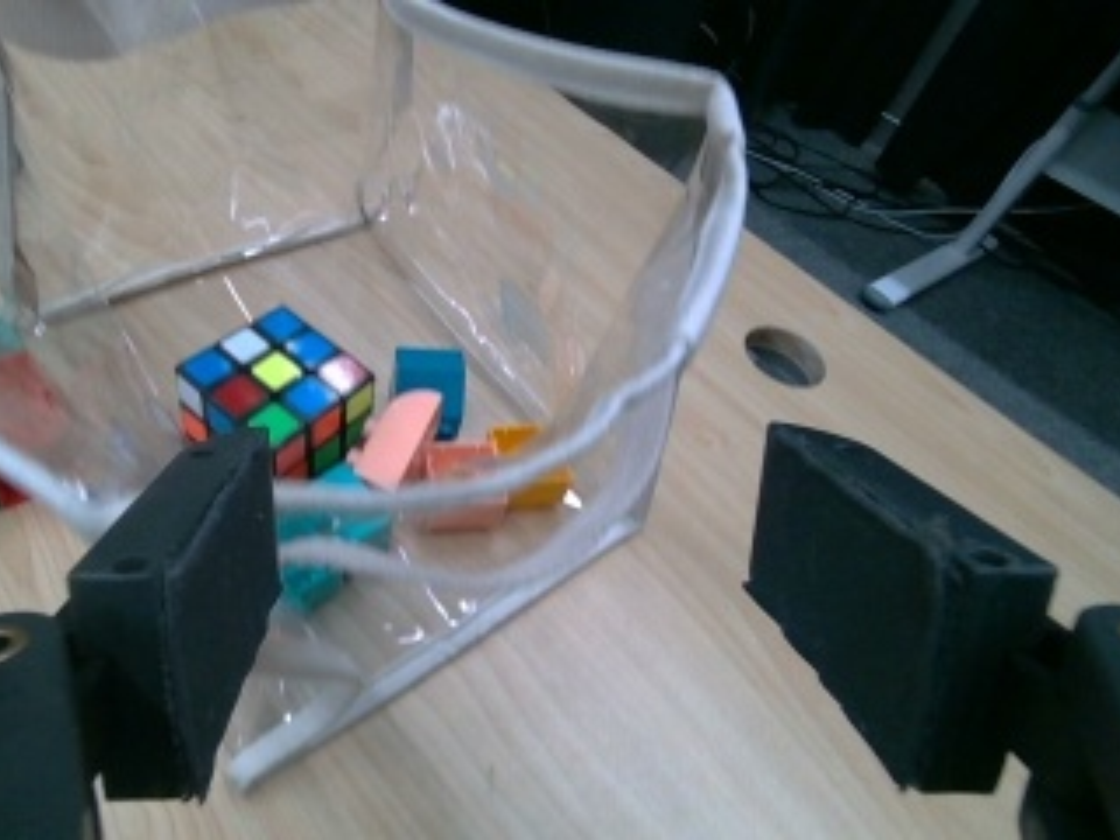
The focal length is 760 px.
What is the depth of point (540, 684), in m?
0.296
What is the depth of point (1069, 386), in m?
1.600
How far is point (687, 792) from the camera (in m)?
0.280
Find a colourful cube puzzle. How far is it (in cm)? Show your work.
Location: (274, 379)
Opposite edges: (207, 350), (346, 452)
Span in the image = sqrt((346 - 207)^2 + (452 - 350)^2) = 172 px
Real span: about 6.7 cm
Depth = focal length * real span / span in the image = 760 * 6.7 / 172 = 29.6 cm
